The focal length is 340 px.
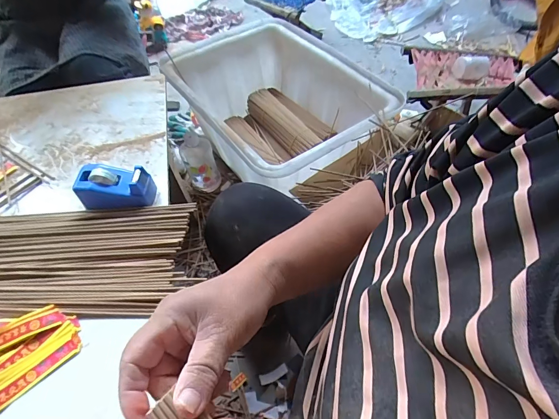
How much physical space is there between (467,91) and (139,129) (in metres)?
0.749

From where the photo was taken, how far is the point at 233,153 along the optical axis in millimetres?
756

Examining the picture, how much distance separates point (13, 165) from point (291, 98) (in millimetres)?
774

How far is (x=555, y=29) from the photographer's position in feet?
3.824

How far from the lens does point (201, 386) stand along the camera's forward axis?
19.7cm

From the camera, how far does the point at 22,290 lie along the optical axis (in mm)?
436

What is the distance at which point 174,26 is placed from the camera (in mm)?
1637

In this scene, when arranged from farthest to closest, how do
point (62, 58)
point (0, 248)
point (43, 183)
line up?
point (62, 58) → point (43, 183) → point (0, 248)

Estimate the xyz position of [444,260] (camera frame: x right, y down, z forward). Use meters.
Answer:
(0.090, 0.028, 0.188)

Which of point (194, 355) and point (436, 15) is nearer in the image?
point (194, 355)

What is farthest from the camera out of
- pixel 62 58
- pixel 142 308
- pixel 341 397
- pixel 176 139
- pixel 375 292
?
pixel 176 139

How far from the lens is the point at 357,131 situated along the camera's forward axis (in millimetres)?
755

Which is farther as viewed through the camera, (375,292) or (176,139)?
(176,139)

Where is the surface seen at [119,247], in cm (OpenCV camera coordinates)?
(-21.8, 5.2, 47.1)

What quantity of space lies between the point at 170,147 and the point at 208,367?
3.297 ft

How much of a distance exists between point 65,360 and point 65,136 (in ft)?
1.325

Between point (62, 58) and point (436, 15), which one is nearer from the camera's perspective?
point (62, 58)

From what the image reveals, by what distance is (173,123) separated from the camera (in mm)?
1242

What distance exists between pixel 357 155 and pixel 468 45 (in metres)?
1.109

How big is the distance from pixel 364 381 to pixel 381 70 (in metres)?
1.408

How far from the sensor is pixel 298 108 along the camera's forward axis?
109.8 centimetres

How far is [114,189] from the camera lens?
490mm

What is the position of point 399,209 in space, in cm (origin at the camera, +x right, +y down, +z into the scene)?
(9.2, 0.0, 26.4)
